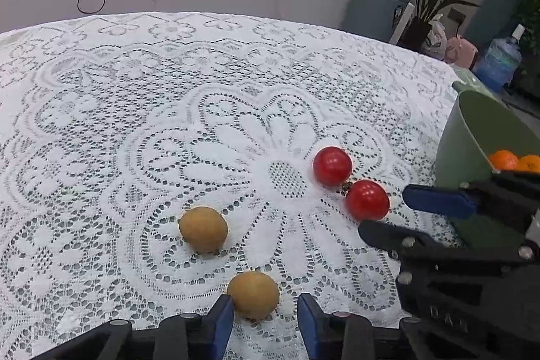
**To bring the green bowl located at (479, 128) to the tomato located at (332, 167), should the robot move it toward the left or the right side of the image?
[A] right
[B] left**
[B] left

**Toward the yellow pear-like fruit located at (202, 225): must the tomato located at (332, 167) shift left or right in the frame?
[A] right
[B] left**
[B] left

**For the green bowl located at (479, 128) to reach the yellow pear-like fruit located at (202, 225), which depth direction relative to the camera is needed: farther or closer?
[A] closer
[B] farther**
[A] closer

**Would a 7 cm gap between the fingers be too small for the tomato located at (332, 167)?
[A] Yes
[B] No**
[B] No

